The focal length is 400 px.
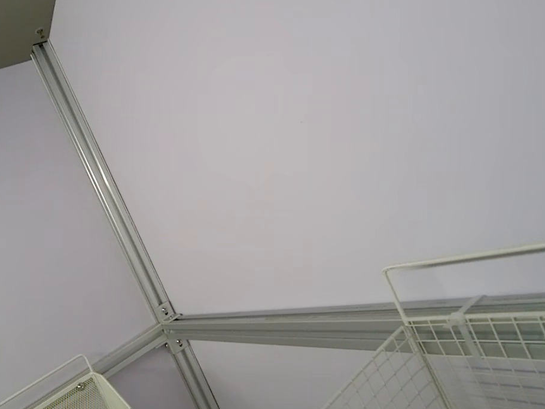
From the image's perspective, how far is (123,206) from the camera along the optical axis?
71.2 cm

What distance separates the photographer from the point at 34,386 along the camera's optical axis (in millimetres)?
556

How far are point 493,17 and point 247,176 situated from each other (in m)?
0.241

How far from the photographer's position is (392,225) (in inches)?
14.43

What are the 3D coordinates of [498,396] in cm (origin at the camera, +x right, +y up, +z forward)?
(16.4, -13.9, 35.6)

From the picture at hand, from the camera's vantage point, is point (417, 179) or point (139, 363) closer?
point (417, 179)

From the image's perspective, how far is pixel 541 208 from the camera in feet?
0.980

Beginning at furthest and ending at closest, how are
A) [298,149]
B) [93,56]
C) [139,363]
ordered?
[139,363], [93,56], [298,149]

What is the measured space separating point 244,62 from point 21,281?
1.603 feet

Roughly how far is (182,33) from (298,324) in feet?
1.060

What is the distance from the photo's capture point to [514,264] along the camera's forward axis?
0.320 m

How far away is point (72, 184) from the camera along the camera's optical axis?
0.684 meters

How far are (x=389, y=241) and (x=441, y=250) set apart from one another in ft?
0.128

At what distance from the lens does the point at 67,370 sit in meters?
0.596

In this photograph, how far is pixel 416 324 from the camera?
348 millimetres

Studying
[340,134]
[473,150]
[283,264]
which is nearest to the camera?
[473,150]

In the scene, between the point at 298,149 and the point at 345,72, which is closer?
the point at 345,72

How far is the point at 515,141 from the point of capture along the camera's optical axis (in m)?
0.296

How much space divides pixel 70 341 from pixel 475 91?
24.43 inches

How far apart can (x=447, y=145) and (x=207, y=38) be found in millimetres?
244

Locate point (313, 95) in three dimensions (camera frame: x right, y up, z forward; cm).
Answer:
(2.8, 8.3, 37.3)

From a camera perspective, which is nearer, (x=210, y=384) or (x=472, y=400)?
(x=472, y=400)

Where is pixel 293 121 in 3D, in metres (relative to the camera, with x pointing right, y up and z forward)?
(0.013, 0.068, 0.396)
